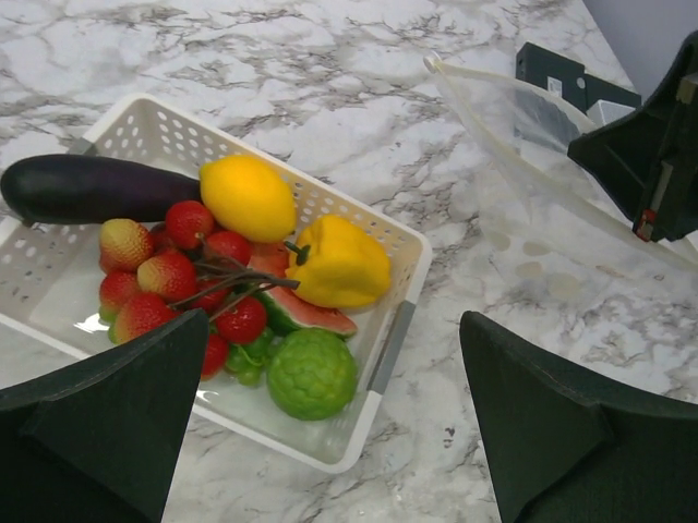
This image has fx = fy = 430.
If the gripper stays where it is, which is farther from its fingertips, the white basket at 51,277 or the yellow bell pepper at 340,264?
The white basket
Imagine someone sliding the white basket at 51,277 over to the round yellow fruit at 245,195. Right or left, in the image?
Right
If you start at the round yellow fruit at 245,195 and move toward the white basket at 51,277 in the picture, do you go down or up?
Down
